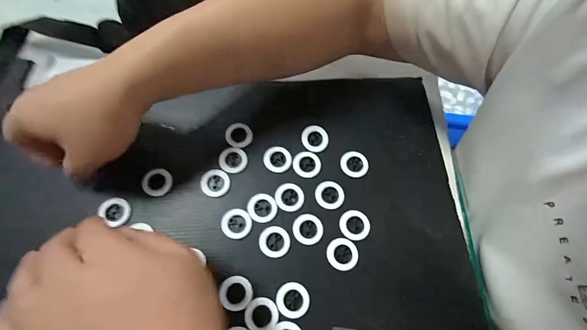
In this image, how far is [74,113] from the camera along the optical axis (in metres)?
0.200

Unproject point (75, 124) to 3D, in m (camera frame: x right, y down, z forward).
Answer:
(-0.155, -0.029, 0.201)

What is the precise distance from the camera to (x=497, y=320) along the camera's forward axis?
0.820 ft

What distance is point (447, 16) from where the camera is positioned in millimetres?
211

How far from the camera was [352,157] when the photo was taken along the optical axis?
30.1cm

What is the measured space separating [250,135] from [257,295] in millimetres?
162

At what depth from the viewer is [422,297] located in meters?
0.263

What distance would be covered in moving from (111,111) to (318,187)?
190mm

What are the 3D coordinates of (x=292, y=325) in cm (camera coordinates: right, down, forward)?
(-0.1, 14.0, 24.5)

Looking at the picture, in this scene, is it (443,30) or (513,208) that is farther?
(513,208)

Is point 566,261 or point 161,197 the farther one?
point 161,197

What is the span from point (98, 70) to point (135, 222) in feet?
0.469

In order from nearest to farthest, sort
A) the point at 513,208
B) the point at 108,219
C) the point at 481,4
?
the point at 481,4 → the point at 513,208 → the point at 108,219

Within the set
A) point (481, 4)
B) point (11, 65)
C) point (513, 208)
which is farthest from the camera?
point (11, 65)

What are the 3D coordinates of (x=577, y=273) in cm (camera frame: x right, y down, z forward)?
(19.4, 7.4, 19.2)

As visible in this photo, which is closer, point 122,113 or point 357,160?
point 122,113

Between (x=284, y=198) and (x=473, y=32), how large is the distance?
0.684ft

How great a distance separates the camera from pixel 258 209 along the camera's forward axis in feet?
0.916

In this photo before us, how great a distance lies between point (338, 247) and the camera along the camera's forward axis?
10.55 inches

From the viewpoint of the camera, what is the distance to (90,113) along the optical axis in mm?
202

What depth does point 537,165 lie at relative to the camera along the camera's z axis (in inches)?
8.43

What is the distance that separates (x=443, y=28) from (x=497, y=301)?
24.0cm

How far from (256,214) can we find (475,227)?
8.69 inches
